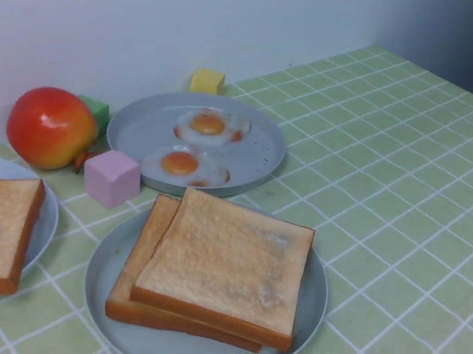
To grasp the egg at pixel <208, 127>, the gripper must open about 9 cm.
